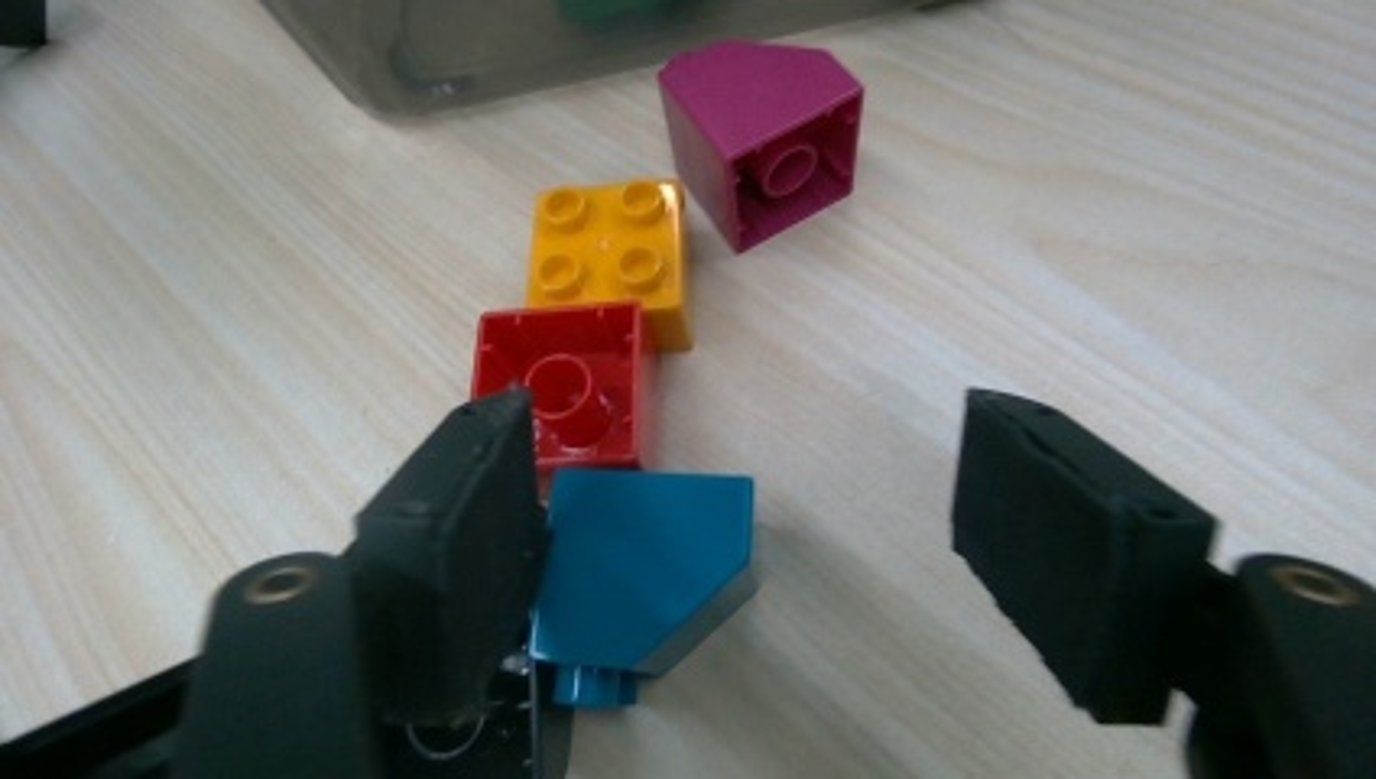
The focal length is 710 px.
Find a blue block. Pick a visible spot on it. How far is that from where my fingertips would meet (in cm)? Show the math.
Where the fingertips would meet: pixel (741, 443), depth: about 11.2 cm
Blue block: pixel (647, 582), depth: about 10.2 cm
Forward = object depth - fingertip depth = 10.2 - 11.2 = -1.0 cm
Right of the fingertips: about -1.4 cm
Down from the fingertips: about 2.0 cm
Straight-line distance = sqrt(forward^2 + right^2 + down^2) = sqrt((-1.0)^2 + (-1.4)^2 + 2.0^2) = 2.6 cm
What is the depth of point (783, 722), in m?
0.120
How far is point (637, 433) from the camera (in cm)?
12.1
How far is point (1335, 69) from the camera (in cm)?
16.0
